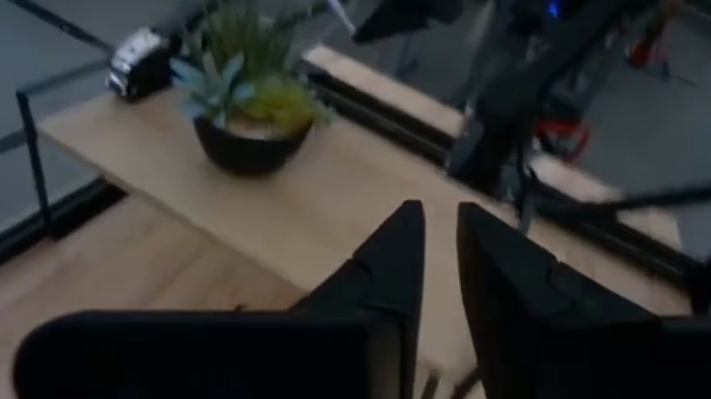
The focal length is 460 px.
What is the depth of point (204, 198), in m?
0.364
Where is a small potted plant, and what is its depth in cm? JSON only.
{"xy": [253, 108], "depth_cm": 35.3}
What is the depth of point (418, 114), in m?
0.824
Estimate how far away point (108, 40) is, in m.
1.957
